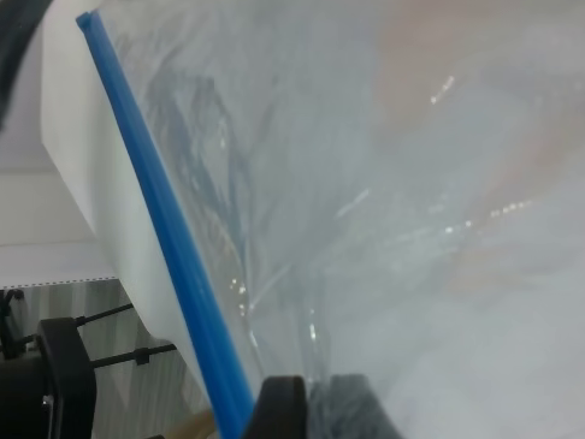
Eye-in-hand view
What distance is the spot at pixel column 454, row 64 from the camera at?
Around 0.302 meters.

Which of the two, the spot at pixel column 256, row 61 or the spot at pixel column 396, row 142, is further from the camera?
Looks like the spot at pixel column 256, row 61.

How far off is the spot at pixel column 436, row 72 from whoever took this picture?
The spot at pixel column 436, row 72 sits about 0.309 meters away.

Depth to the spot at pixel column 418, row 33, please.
The depth is 0.318 meters.

